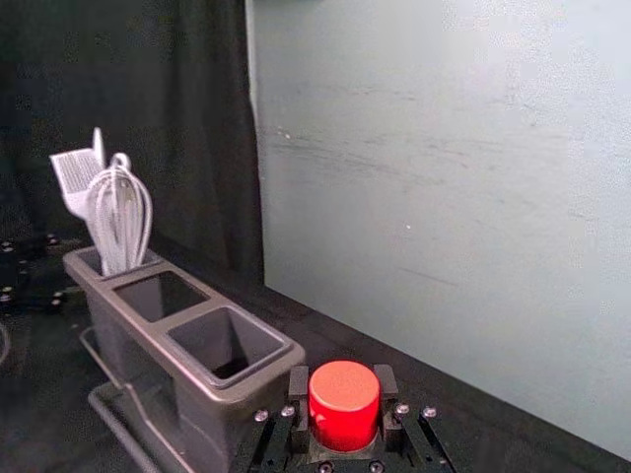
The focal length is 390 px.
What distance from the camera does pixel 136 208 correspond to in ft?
0.99

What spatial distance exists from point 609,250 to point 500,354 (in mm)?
270

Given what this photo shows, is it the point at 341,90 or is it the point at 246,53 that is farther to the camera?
the point at 246,53

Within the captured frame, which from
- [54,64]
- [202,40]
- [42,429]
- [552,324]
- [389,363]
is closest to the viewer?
[42,429]

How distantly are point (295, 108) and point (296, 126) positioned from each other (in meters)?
0.04

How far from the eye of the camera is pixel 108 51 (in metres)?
0.75

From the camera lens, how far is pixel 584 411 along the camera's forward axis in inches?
25.93

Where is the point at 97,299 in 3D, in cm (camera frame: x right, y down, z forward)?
(-15.8, 4.5, 27.9)

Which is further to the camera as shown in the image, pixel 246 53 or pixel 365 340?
pixel 246 53

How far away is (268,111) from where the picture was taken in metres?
0.92

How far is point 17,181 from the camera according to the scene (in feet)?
2.42

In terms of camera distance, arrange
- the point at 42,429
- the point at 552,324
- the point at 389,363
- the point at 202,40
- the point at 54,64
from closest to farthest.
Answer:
the point at 42,429 < the point at 389,363 < the point at 552,324 < the point at 54,64 < the point at 202,40

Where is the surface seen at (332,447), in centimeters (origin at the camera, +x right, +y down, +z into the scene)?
(0.6, 7.1, 13.0)

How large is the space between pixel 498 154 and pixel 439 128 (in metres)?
0.11

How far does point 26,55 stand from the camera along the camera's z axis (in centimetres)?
68.5

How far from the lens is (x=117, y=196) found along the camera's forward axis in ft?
0.96

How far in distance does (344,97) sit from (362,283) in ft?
1.33

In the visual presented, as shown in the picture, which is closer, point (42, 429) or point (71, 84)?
point (42, 429)

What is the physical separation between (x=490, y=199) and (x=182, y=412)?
22.85 inches

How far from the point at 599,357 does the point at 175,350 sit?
2.230 ft

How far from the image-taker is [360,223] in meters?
0.84

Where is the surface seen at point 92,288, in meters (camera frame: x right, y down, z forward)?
(-0.163, 0.037, 0.282)

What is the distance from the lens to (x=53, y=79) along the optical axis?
72.0 cm
